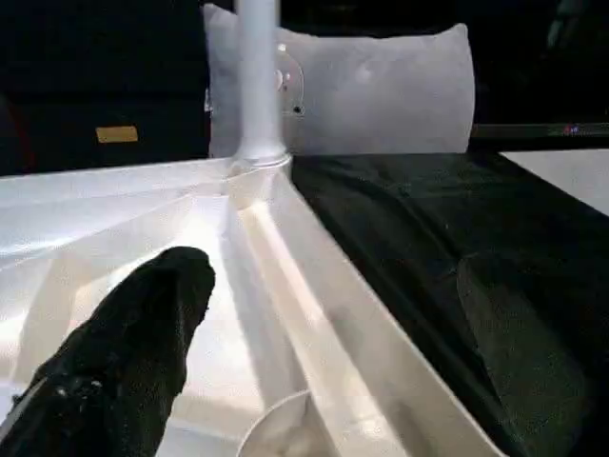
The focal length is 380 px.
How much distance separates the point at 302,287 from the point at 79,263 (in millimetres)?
158

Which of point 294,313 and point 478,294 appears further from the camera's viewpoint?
point 294,313

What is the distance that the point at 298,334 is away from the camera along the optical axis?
0.764 feet

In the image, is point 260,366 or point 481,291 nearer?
point 481,291

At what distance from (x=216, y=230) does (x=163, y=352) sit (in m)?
0.248

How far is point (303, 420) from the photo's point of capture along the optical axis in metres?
0.184

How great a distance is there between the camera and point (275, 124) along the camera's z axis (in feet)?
1.151

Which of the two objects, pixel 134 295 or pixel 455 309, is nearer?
pixel 134 295

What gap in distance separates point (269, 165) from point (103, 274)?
6.55 inches

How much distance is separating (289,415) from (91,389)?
5.76 inches

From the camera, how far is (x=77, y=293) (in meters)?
0.256

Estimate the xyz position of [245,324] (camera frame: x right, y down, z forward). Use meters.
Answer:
(-0.037, 0.058, 0.235)

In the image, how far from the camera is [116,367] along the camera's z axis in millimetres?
57

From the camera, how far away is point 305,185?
1.379 ft

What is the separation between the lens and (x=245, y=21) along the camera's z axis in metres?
0.301

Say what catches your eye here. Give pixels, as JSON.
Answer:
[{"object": "grey cushion-like panel", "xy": [371, 86]}]

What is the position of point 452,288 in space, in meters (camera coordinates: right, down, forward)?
(0.104, 0.040, 0.264)

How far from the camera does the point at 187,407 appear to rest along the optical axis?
0.613 ft
